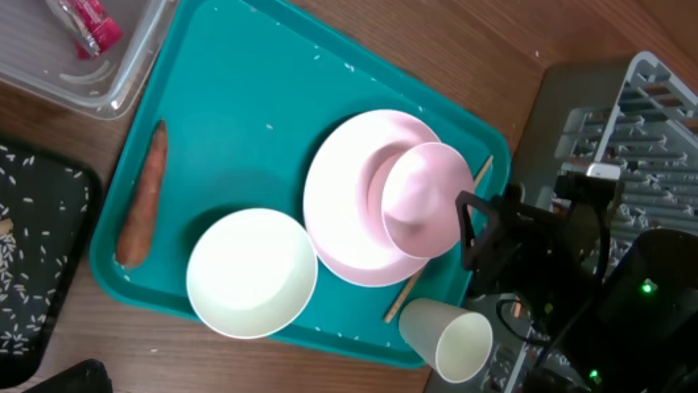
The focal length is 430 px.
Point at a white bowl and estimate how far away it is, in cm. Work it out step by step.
Pixel: (252, 271)
Edges: (186, 273), (317, 273)
Size in the image = 317 - 186 = 131 px
Real size: about 11.9 cm
Distance from the camera = focal length * real size / size in the image = 430 * 11.9 / 131 = 39.1 cm
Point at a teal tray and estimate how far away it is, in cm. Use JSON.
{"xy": [264, 78], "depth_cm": 40.0}
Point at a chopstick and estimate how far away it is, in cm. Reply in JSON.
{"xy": [487, 165], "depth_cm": 52.5}
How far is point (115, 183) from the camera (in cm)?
35.0
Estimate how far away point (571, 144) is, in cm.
49.2
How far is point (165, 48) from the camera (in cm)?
35.0
